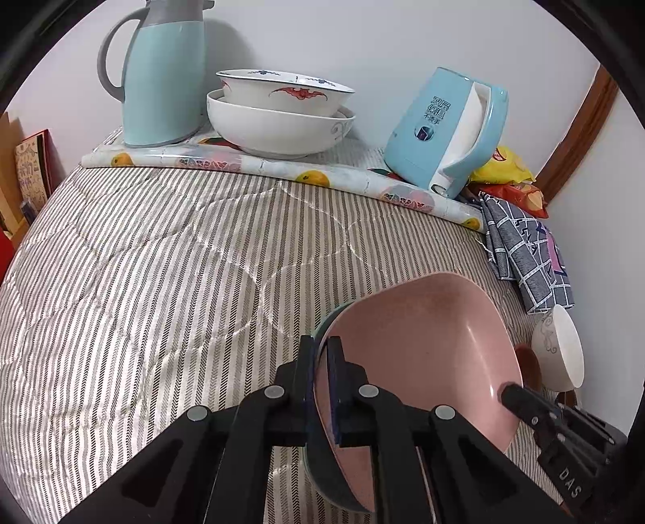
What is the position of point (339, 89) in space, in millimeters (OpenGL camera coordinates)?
(30, 270, -274)

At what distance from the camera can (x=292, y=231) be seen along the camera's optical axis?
23.0 centimetres

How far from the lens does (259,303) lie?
182 millimetres

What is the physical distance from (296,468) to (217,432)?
9.7 centimetres

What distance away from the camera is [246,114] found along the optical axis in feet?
0.645

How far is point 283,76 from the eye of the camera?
28.8 centimetres

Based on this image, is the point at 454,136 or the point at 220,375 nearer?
the point at 220,375

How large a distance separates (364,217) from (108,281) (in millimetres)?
265

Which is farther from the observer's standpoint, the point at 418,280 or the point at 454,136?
the point at 454,136

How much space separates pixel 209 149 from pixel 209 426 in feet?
0.925

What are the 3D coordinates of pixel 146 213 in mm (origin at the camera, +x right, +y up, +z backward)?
(-169, 66, -195)

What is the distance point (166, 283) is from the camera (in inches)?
6.61

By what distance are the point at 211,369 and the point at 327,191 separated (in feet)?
0.735

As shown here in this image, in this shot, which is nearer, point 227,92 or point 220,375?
point 220,375

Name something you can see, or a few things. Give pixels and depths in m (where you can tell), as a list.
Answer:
- pale blue jug (161, 77)
- pink square plate (423, 355): 0.155 m
- blue kettle (444, 133): 0.258 m

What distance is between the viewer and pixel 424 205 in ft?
0.960

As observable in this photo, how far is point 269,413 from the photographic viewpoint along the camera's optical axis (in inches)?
2.70

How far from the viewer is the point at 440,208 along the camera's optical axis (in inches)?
11.69
